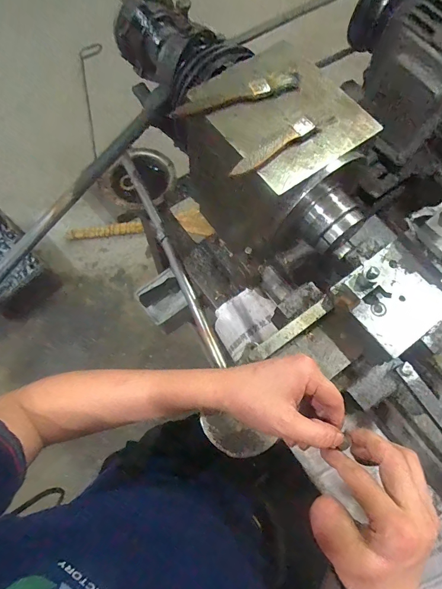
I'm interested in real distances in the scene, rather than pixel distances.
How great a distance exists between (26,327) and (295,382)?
1.35 meters

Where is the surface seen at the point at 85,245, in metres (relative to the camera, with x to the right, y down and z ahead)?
(-0.588, -0.211, 1.506)

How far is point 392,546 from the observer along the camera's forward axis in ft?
0.74

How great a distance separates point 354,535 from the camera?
9.51 inches

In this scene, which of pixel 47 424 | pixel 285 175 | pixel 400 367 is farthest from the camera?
pixel 400 367

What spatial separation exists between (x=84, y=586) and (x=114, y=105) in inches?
56.08

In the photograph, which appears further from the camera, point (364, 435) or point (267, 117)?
point (267, 117)

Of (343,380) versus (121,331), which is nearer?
(343,380)

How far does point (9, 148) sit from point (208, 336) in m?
1.16

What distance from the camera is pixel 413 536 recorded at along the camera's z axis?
0.733 ft

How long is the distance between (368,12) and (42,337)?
1384 mm

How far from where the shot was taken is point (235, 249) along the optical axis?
54.5 cm

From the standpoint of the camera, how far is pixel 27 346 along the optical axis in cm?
133.4

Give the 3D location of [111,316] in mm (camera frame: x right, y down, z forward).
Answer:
(-470, 99, 1472)

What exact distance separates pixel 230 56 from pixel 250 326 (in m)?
0.40

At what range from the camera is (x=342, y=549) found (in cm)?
24.0

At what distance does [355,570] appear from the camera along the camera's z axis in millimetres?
233

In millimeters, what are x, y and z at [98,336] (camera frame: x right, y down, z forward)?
(-520, 179, 1441)

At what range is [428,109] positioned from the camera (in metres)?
0.52

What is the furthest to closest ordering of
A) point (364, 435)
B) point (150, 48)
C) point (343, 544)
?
point (150, 48) > point (364, 435) > point (343, 544)

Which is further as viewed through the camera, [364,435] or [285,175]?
[285,175]

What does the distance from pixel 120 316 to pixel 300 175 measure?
1226mm

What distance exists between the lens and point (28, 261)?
1337 mm
